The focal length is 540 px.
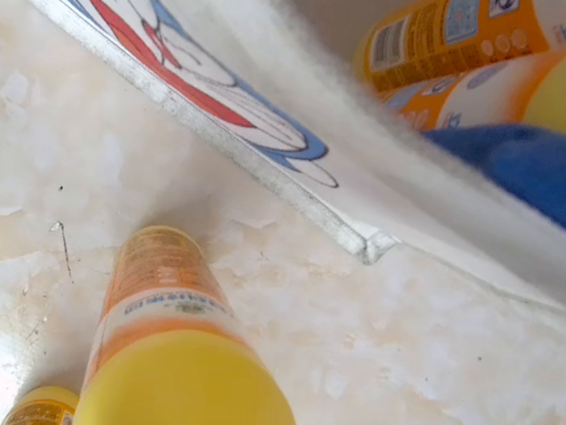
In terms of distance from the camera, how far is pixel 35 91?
0.284 meters

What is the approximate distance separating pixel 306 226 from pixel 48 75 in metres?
0.173

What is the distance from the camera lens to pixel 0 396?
0.966 feet

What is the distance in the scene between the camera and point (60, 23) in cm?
28.1

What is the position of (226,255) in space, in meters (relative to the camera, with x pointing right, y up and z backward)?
(-0.037, -0.024, -0.323)

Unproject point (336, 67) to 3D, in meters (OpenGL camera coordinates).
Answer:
(0.007, 0.020, -0.083)

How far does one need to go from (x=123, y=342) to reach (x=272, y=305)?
0.207 m

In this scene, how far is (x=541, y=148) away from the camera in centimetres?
10.0

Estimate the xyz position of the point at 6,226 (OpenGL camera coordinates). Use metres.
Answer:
(-0.161, -0.008, -0.286)

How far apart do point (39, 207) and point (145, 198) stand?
6.3 cm

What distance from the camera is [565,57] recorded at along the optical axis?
6.01 inches

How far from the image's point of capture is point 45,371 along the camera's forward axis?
11.82 inches

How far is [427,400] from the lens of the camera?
1.199 ft

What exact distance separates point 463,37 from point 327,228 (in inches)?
5.34

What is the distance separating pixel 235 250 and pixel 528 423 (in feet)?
0.702

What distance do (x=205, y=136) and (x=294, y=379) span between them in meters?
0.149

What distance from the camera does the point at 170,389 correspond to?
4.48 inches

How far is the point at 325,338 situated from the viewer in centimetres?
34.4
